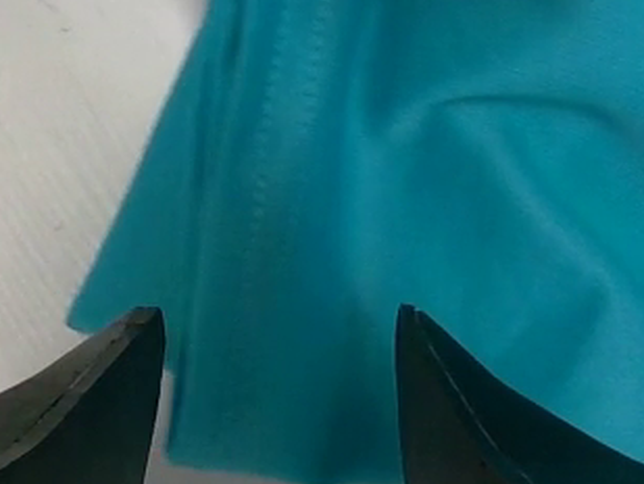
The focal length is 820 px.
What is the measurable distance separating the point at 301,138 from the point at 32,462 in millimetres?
114

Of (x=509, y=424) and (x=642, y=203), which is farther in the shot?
(x=642, y=203)

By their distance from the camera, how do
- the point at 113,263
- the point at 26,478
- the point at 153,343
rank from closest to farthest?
the point at 26,478 → the point at 153,343 → the point at 113,263

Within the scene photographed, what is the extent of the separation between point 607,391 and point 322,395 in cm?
6.4

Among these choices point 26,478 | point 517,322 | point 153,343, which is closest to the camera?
point 26,478

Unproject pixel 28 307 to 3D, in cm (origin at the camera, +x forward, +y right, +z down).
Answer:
(21.5, -7.8, 1.7)

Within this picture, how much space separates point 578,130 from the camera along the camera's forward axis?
0.601ft

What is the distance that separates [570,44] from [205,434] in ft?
0.402

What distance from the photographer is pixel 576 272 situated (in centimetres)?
17.8

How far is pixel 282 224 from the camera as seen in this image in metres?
0.186

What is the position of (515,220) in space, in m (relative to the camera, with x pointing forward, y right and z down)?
(0.179, 0.042, -0.005)

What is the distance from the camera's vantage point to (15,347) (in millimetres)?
215

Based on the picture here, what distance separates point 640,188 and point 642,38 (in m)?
0.033

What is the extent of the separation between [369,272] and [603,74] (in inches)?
2.65

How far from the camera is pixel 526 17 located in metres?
0.179

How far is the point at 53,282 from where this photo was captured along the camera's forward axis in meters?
0.215

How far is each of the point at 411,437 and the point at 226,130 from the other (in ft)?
0.287

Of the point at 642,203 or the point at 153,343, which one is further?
the point at 642,203

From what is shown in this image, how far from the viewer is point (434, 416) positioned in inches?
4.16

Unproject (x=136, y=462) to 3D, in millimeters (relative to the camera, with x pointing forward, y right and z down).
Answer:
(130, -30, 35)

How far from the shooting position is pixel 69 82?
0.215 meters

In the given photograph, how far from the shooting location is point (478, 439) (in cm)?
8.8
